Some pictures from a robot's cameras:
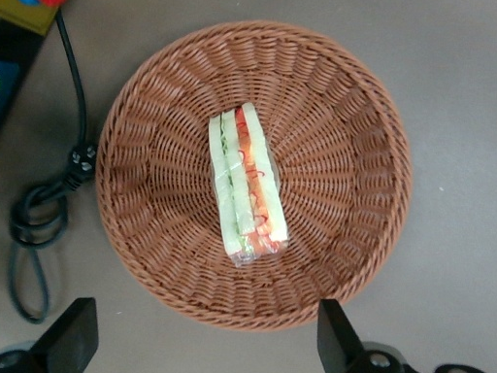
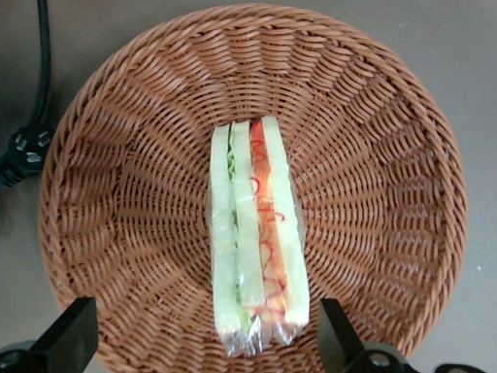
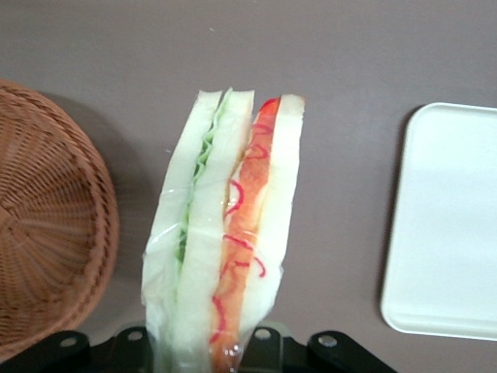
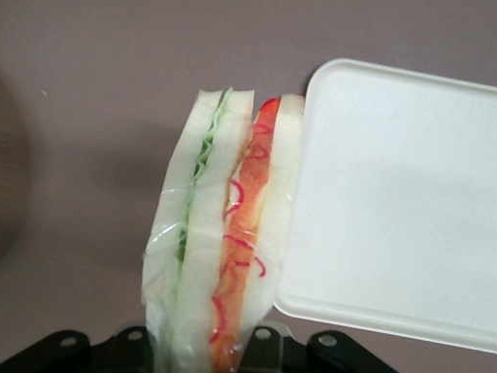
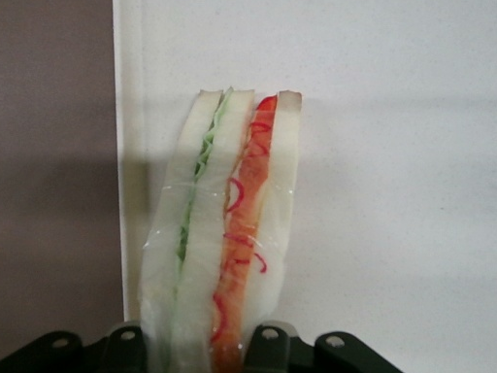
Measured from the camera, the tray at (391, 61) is 18.6 cm away.
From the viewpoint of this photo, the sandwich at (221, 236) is 11.9 cm away.
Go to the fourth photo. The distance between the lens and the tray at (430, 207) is 39.1 cm.
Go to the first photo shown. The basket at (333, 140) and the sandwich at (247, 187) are 12.1 cm apart.
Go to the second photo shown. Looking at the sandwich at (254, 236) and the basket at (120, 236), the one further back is the basket.
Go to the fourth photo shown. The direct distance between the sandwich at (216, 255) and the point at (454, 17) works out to 37.2 cm.
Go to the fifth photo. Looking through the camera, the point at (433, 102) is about 18.9 cm away.
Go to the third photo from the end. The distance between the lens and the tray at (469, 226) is 44.0 cm.
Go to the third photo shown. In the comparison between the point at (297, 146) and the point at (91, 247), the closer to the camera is the point at (297, 146).
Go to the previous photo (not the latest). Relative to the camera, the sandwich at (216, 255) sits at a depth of 11.7 cm.
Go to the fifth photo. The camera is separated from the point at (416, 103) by 18.9 cm.
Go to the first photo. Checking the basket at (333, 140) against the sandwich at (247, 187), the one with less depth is the sandwich.
